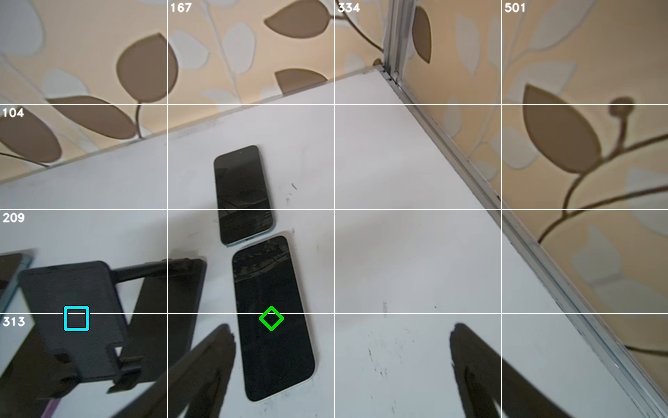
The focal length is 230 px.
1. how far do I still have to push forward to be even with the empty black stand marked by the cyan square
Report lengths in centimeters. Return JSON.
{"result_cm": 6.0}
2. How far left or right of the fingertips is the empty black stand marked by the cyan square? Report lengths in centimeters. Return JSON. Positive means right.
{"right_cm": -20.4}
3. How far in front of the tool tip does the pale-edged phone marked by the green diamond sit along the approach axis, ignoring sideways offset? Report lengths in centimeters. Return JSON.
{"result_cm": 11.5}
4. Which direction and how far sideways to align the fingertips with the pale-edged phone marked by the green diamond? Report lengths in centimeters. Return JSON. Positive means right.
{"right_cm": -7.6}
